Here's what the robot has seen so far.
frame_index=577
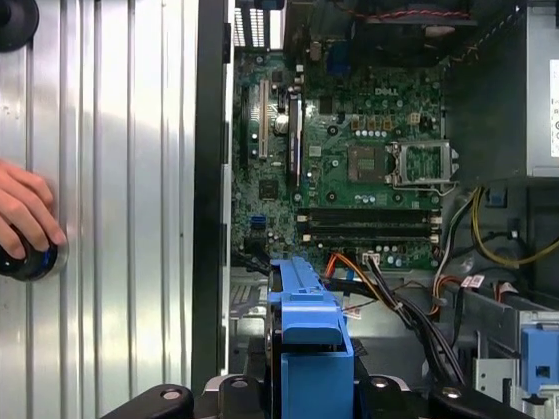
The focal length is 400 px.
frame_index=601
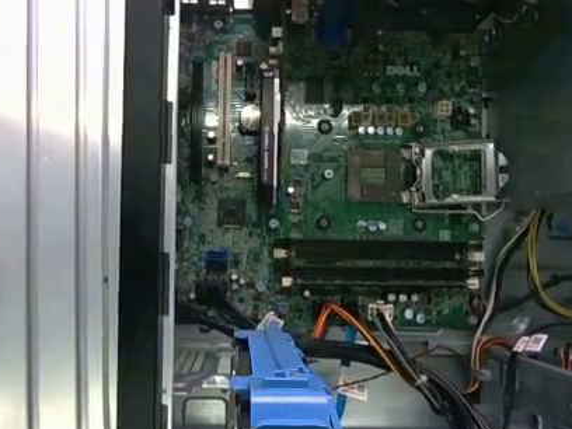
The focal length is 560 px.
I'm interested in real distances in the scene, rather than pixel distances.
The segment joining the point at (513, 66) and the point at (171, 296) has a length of 309 mm.
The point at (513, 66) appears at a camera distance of 427 mm.
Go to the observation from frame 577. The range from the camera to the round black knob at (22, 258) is 404 mm.
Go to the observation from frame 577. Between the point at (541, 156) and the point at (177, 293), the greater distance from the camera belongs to the point at (177, 293).
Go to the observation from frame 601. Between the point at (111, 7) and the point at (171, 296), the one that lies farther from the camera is the point at (111, 7).
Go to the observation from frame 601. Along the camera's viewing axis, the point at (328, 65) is 448 mm out.
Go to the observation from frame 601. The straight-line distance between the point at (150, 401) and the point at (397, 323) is 227 mm.
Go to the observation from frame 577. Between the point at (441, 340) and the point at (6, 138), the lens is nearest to the point at (441, 340).
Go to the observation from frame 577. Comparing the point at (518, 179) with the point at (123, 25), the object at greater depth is the point at (123, 25).
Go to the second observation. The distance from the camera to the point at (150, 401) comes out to 262 mm.
